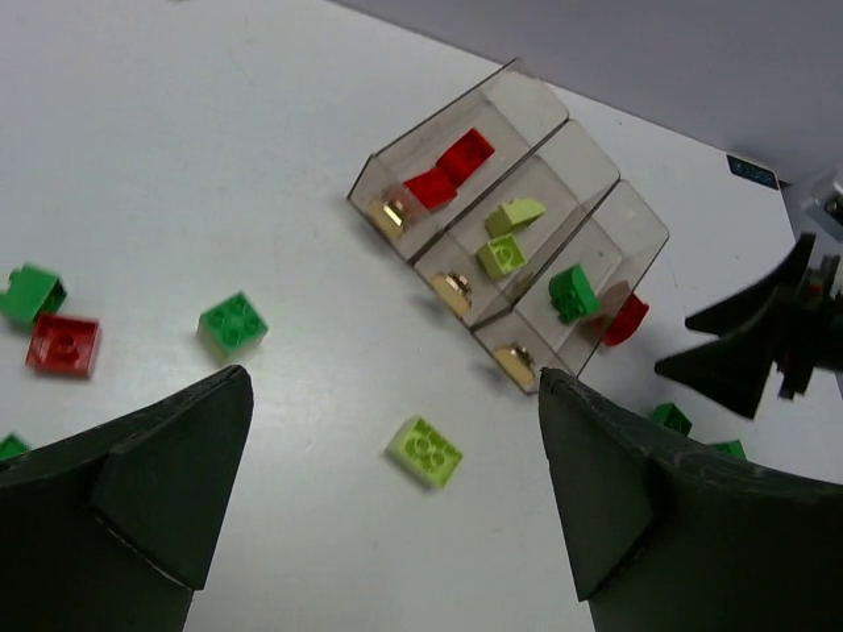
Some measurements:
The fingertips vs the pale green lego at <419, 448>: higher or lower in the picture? higher
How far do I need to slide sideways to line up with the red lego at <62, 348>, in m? 0.207 metres left
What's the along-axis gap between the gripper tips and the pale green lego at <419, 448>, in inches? about 3.6 inches
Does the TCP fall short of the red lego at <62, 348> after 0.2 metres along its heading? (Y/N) N
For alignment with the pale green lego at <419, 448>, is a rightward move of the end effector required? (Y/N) Y
